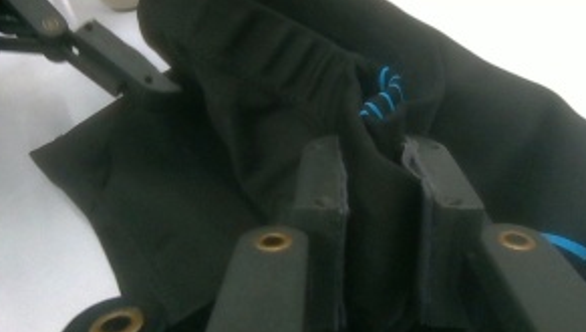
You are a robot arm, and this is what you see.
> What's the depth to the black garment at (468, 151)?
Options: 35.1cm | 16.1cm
16.1cm
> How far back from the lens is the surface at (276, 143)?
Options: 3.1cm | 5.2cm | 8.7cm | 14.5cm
14.5cm
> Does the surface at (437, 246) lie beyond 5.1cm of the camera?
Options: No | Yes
Yes
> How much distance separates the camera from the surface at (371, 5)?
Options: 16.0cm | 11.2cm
16.0cm
